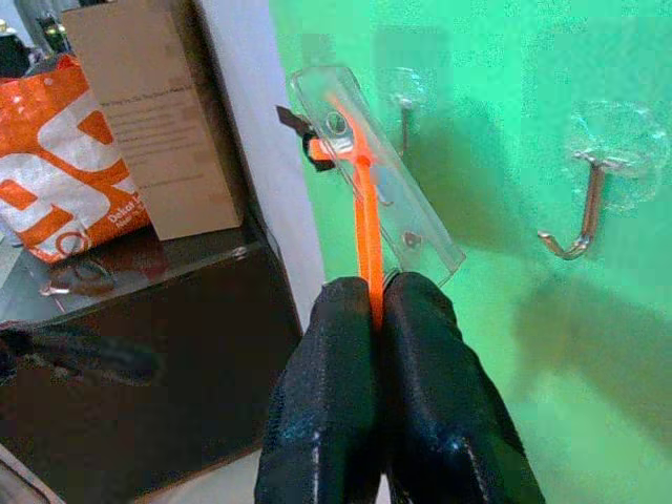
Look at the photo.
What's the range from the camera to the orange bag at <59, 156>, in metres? Approx. 0.775 m.
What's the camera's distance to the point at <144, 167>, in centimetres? Approx. 77.8 cm.
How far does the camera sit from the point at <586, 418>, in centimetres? Approx. 13.4 cm.
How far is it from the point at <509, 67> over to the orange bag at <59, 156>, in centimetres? Approx. 86.8 cm.
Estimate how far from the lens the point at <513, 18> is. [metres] Approx. 0.112 m.
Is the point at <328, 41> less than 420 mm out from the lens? Yes.
